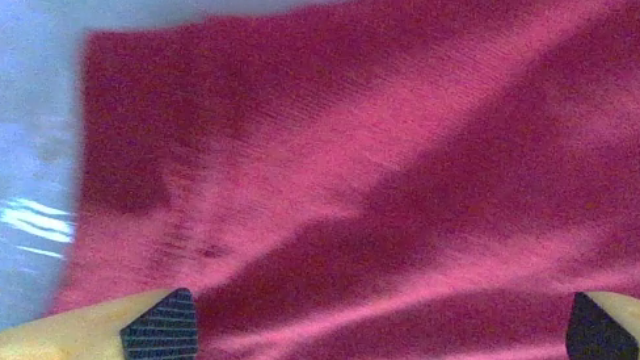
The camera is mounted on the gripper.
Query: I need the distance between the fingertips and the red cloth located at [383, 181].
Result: 0.028 metres.
